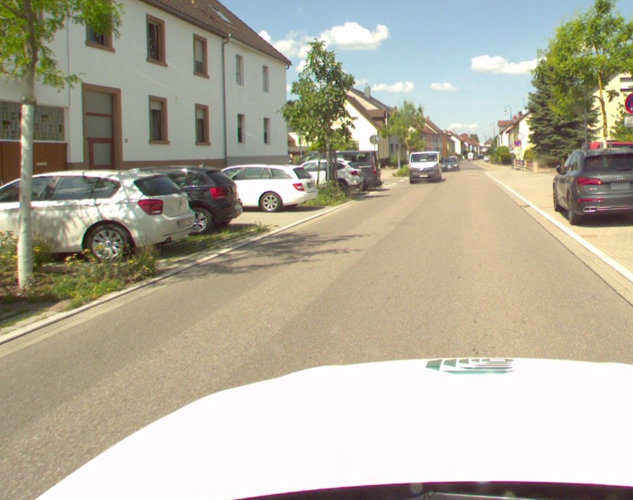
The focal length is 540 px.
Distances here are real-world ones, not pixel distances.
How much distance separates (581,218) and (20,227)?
943 centimetres

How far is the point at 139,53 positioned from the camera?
69.8ft

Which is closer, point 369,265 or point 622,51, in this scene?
point 369,265

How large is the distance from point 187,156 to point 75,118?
6.53m

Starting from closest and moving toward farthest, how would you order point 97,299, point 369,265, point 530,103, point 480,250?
point 97,299 < point 369,265 < point 480,250 < point 530,103

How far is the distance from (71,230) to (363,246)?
4.46 m

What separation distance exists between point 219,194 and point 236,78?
60.0 ft

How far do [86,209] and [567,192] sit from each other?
9081 mm

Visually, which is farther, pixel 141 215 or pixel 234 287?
pixel 141 215

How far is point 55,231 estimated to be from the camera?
31.9 feet

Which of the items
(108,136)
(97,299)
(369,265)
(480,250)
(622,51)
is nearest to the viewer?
(97,299)

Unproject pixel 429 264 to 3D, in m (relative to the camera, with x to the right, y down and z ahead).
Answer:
(1.62, 0.23, 7.62)

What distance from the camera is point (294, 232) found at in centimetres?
1244

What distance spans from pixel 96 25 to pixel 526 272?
7.51 m

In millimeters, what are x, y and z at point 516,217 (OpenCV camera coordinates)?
(4909, -697, 12629)

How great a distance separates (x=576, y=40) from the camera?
13.9 metres

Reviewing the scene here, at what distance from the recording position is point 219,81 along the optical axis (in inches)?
1066

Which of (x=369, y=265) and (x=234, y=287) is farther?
(x=369, y=265)

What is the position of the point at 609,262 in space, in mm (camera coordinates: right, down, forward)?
(4060, 255, 6905)

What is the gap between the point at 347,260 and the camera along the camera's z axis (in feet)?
27.5

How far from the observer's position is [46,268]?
939 centimetres

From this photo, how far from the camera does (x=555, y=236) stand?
30.9ft

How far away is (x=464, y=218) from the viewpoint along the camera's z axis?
12.9 metres
